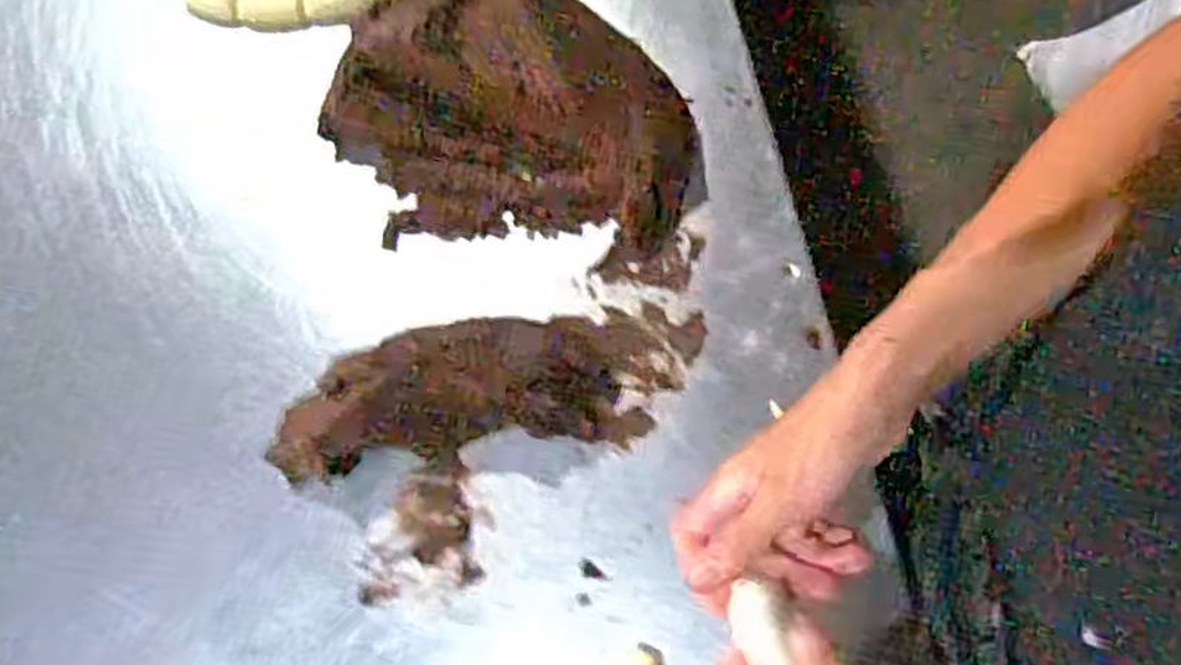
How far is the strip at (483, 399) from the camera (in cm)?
64.2
